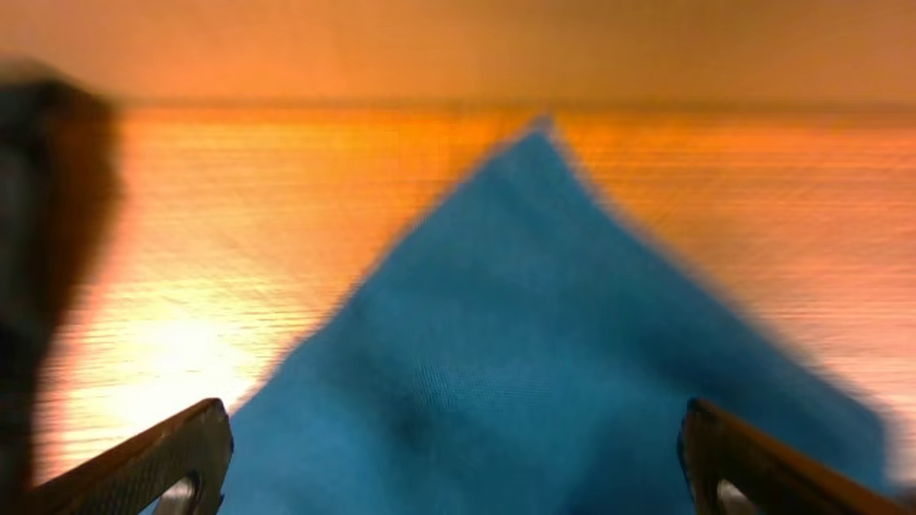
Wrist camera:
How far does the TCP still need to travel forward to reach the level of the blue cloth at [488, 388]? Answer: 61 mm
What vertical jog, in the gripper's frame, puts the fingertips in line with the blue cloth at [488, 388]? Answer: Down: 45 mm
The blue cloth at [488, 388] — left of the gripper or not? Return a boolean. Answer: False
